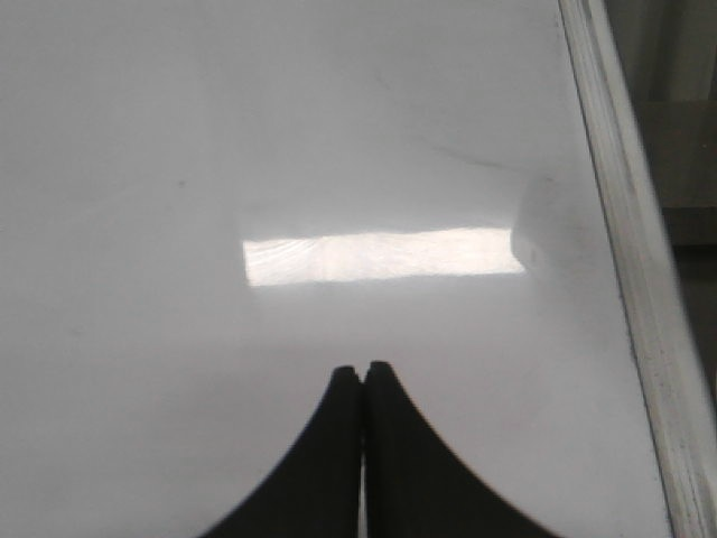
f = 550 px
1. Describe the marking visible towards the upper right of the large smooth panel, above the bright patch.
There is a faint, thin, dark streak like a scuff or scratch.
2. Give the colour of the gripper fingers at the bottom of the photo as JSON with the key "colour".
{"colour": "black"}
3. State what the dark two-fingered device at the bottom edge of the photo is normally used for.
It is normally used for grasping and holding objects.
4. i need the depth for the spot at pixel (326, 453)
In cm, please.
8.0
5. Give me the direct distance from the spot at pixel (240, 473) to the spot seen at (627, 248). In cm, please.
16.0
